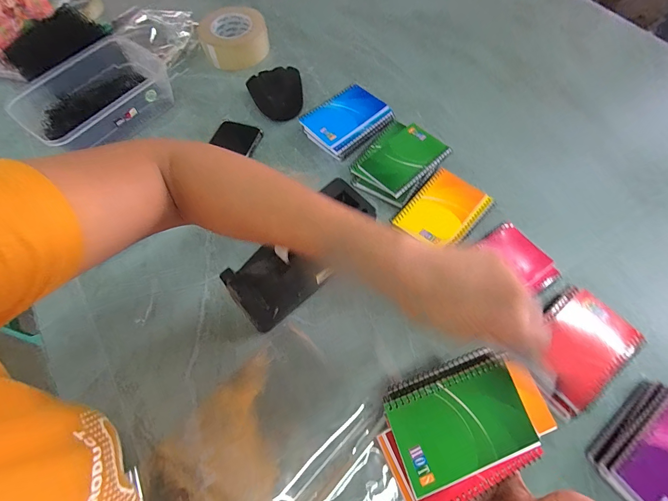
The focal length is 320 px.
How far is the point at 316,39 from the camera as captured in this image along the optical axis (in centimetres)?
69.5

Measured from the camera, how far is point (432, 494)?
0.932 feet

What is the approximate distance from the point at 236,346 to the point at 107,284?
0.726 feet

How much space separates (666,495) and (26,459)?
52.8cm

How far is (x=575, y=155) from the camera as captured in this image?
54.4 cm

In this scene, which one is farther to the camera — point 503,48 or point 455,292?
point 503,48

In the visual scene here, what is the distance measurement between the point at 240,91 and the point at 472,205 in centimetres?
48.2

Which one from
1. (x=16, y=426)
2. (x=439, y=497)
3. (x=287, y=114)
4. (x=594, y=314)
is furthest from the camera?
(x=287, y=114)

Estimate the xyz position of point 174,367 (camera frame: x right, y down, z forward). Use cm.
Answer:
(-20.5, 15.1, 41.7)

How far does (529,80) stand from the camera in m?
0.631

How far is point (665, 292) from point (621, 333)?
0.151m

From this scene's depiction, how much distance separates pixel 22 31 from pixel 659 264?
126.2cm

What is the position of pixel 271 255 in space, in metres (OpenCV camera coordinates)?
(-0.076, 0.006, 0.393)

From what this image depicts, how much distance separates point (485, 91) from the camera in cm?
62.3

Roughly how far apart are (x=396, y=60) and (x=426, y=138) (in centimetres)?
23.6

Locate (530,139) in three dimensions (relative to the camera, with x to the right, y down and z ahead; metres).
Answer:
(0.350, -0.198, 0.575)

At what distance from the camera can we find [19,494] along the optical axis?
17.1 cm

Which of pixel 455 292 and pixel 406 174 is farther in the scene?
pixel 406 174

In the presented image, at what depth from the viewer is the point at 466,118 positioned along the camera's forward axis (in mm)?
605

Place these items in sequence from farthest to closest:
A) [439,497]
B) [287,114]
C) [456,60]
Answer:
1. [456,60]
2. [287,114]
3. [439,497]

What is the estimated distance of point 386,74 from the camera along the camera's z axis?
648 mm

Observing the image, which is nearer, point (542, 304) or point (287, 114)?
point (542, 304)

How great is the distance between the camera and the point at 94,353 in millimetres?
429
